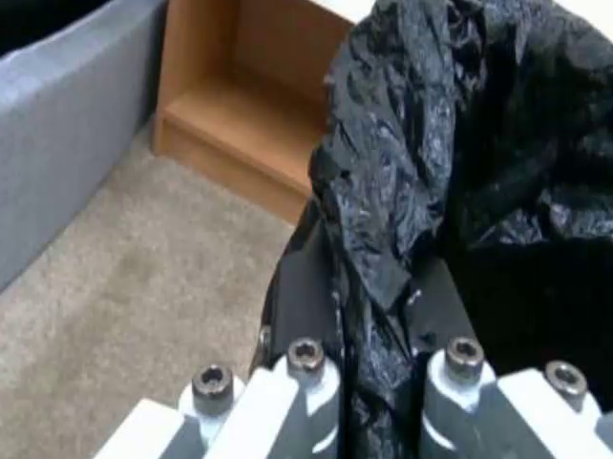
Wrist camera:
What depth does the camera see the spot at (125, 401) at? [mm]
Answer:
495mm
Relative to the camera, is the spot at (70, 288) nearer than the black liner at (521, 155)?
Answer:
No
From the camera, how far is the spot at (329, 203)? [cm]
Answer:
11.2cm
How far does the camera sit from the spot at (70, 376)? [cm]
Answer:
49.3cm
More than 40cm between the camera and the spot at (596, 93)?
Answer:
No
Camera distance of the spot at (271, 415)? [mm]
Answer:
79mm
